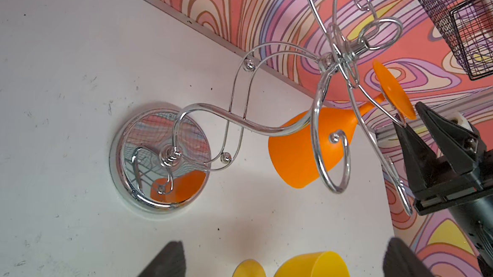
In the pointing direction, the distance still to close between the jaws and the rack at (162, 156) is 27.5 centimeters.
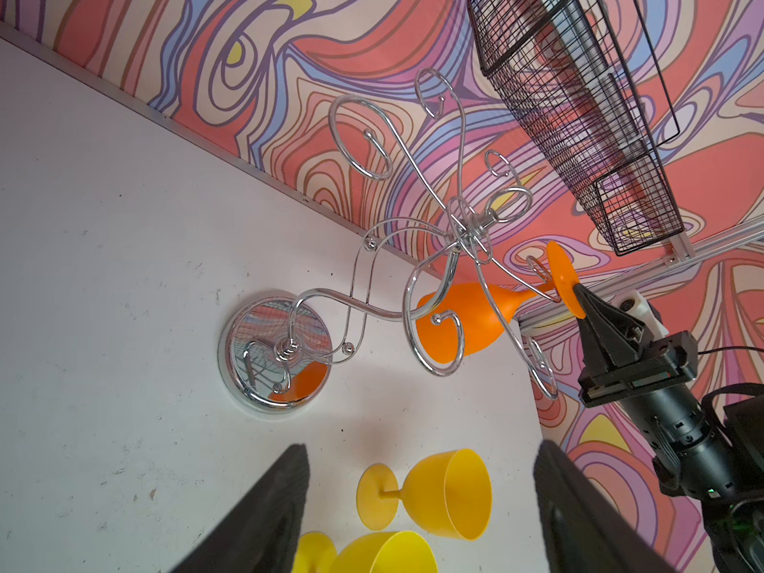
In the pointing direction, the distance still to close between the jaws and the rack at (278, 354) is 27.7 centimeters.
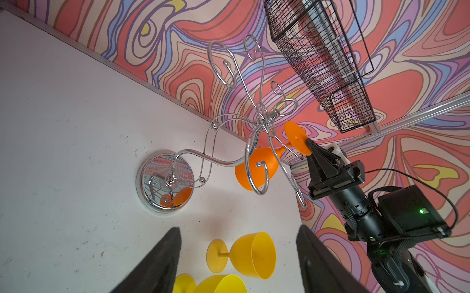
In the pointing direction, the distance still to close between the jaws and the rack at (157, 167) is 29.5 centimeters.
